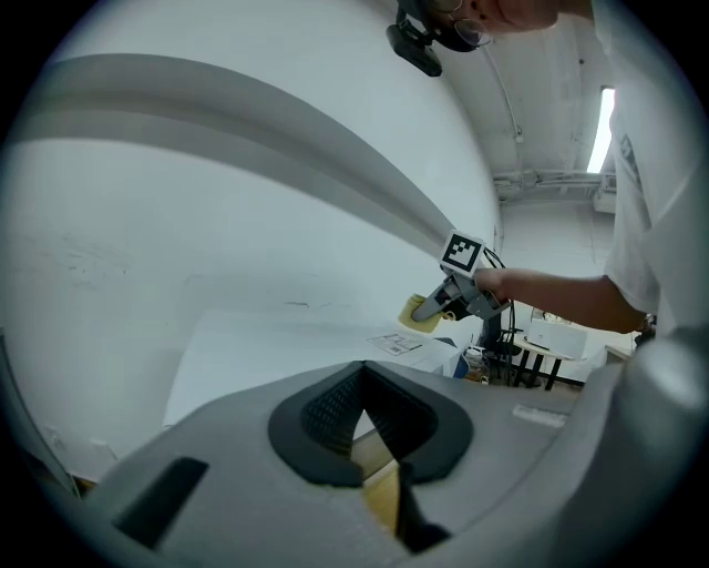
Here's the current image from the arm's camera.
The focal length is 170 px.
Relative to the camera, the spot at pixel column 330, row 173 sits at a depth of 51.8 cm.
A string stretched from the spot at pixel column 270, row 160 to the spot at pixel column 380, row 295 would measure 64.6 cm.
The spot at pixel column 270, row 160 lies at roughly 39.5 cm from the camera.
